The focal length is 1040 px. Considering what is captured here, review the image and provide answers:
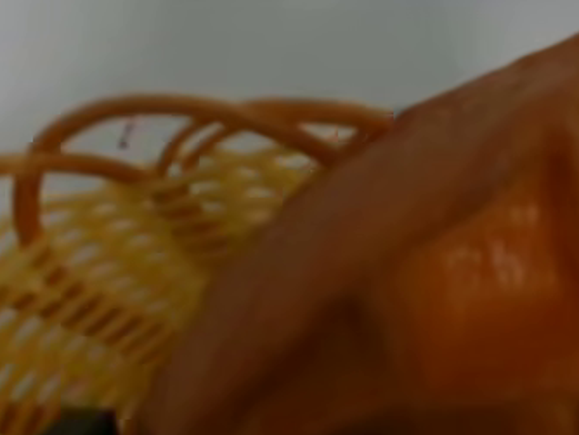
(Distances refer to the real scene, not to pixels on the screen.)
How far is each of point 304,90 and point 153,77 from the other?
1.19 inches

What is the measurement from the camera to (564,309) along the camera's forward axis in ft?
0.296

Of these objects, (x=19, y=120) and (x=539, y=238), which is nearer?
(x=539, y=238)

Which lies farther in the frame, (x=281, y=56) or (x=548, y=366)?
(x=281, y=56)

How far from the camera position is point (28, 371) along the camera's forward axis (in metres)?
0.166

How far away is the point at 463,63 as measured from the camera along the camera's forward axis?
7.26 inches

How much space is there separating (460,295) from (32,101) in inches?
5.48

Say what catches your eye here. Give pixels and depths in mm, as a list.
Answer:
- bakery (496, 382): 88 mm

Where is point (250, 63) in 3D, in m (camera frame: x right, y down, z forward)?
(-0.007, -0.029, 0.197)

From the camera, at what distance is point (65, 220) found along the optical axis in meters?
0.159

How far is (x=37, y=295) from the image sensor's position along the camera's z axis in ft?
0.530

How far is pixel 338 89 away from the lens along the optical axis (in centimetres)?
19.1

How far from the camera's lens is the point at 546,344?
8.9 cm

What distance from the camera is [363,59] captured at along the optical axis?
190 mm

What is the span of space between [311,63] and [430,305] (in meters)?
0.110

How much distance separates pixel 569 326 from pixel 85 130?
13.0 centimetres

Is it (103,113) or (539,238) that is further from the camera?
(103,113)

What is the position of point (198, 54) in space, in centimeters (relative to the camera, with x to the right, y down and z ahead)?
(-1.7, -3.1, 20.1)
